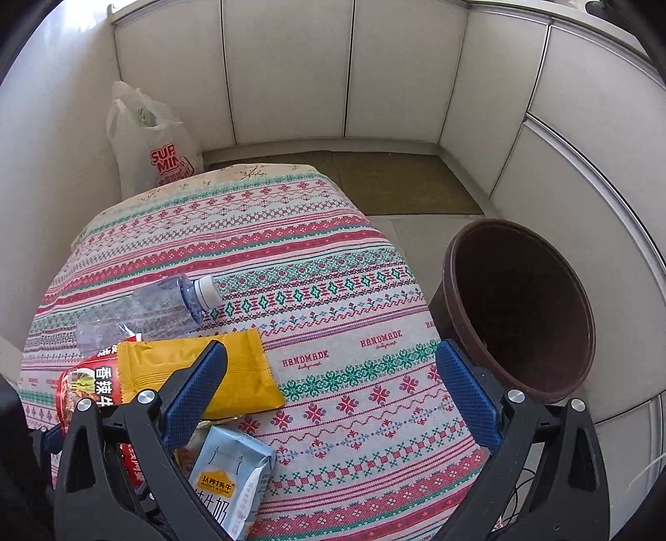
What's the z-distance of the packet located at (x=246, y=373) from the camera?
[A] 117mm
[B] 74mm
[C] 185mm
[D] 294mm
C

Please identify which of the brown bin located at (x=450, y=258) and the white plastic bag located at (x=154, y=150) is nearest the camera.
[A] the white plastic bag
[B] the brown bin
B

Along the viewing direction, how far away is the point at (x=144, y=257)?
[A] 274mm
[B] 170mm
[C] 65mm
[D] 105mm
A

